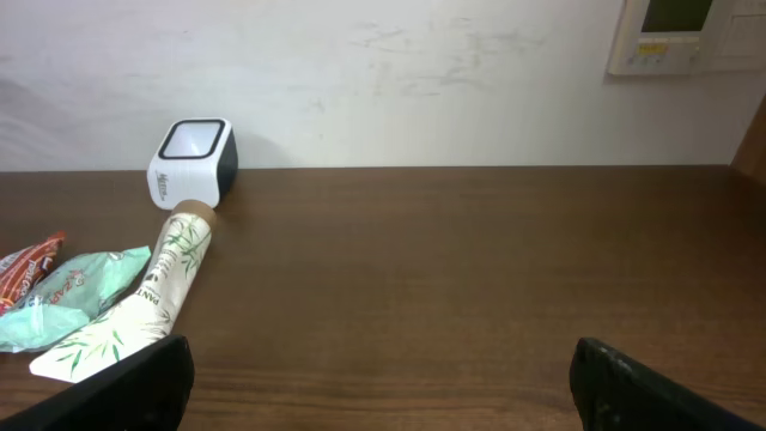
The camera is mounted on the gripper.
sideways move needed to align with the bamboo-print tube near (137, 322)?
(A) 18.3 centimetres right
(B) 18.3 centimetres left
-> B
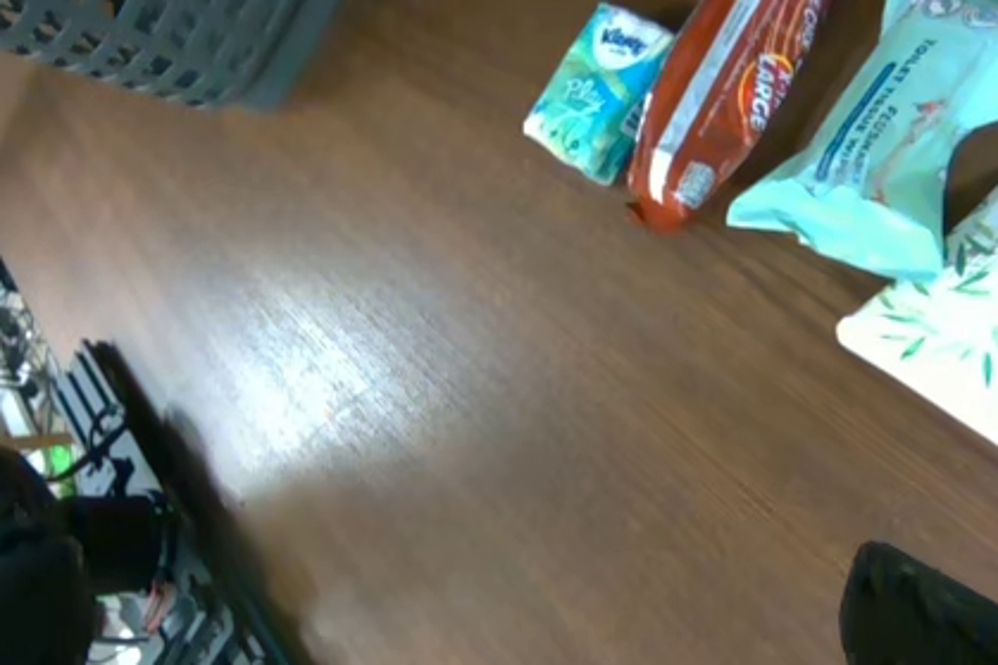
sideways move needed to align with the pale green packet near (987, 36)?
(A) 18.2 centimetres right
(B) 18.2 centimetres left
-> A
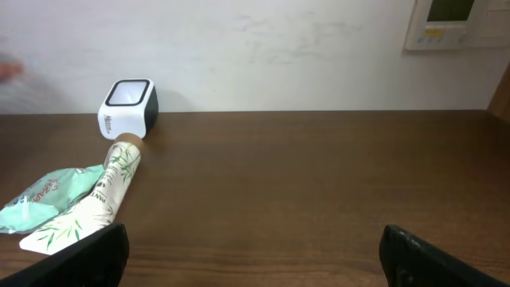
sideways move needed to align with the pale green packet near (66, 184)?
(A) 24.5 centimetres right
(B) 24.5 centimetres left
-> B
